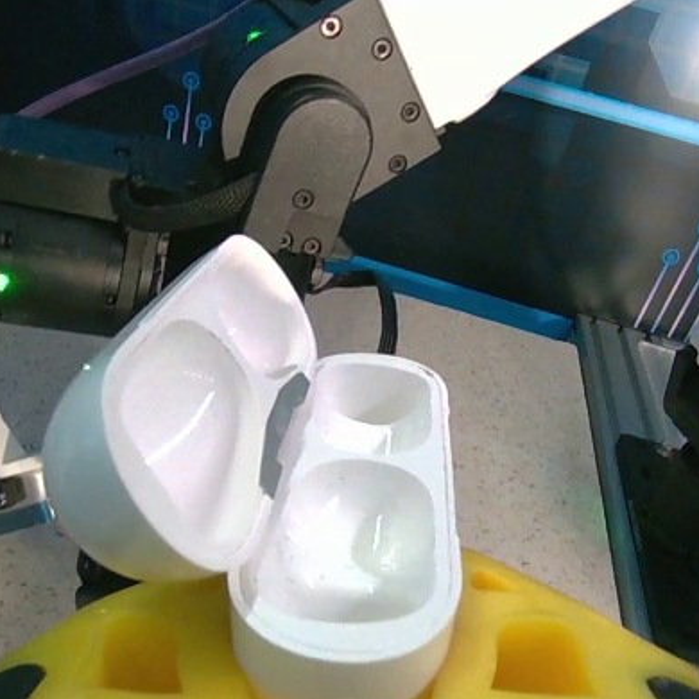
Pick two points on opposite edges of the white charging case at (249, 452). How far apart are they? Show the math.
Real size ≈ 4.1 cm
Edges: (122, 331), (448, 641)
Size in pixels = √((448 - 122)² + (641 - 331)²) = 450 px
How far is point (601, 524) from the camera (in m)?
0.477
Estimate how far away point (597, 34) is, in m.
0.612
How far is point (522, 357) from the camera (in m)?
0.645
